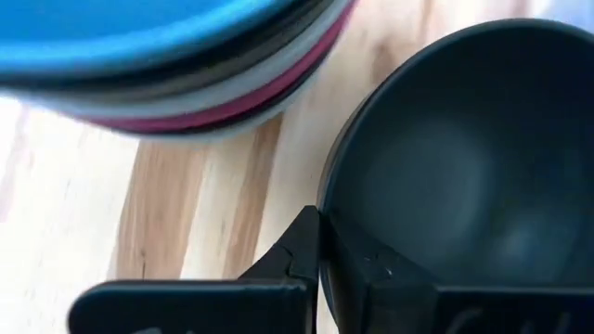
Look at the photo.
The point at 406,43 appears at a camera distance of 229 millimetres.
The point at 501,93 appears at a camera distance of 133 millimetres.
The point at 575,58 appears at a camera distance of 118 millimetres.
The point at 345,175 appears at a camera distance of 133 millimetres.
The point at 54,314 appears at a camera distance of 185 millimetres.
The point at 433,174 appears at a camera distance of 147 millimetres.
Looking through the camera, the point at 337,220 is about 92 millimetres away.
